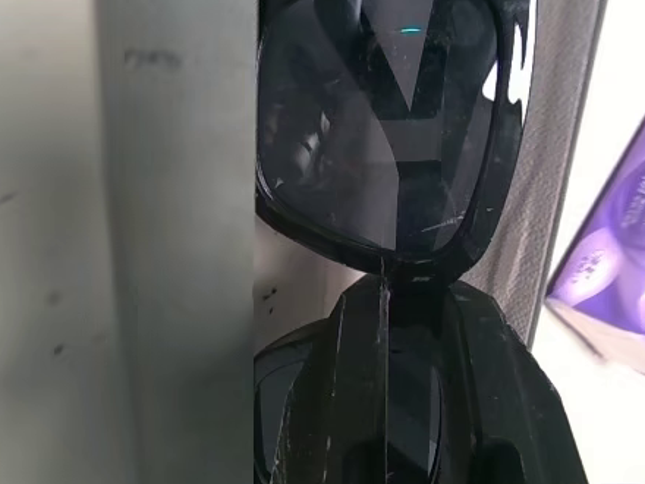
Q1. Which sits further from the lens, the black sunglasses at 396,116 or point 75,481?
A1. It's point 75,481.

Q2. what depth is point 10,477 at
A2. The depth is 5.1 in.

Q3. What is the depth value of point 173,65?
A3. 4.0 in, roughly.

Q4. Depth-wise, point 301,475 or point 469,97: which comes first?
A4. That would be point 301,475.

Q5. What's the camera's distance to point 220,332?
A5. 4.8 in or so.

